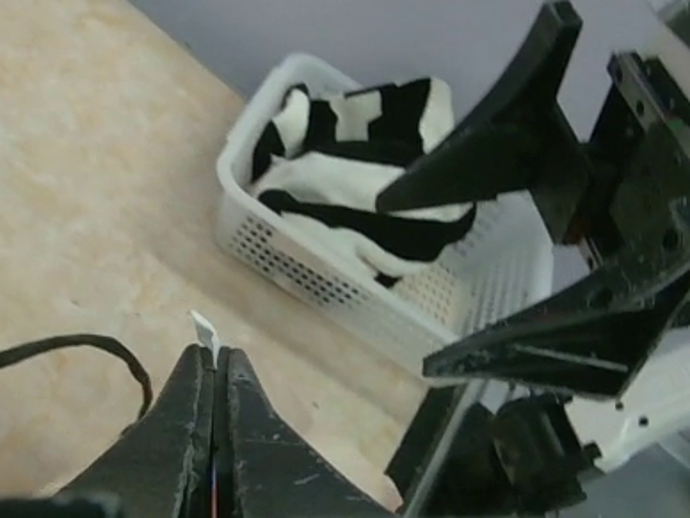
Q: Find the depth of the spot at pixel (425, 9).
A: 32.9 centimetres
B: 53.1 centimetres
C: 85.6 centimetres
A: C
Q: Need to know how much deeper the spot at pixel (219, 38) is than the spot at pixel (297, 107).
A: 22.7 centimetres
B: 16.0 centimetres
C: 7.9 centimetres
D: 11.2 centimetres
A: B
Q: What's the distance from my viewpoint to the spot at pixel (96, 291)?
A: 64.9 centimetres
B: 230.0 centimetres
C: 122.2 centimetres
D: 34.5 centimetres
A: A
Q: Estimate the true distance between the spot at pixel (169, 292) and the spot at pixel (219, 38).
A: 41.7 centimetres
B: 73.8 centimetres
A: A
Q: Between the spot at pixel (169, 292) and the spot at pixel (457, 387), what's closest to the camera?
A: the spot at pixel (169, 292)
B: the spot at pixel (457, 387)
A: A
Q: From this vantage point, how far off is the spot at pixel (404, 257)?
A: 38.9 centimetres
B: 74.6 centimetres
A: B
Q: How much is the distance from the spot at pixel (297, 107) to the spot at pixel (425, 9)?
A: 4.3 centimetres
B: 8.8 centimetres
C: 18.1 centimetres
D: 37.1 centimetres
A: C
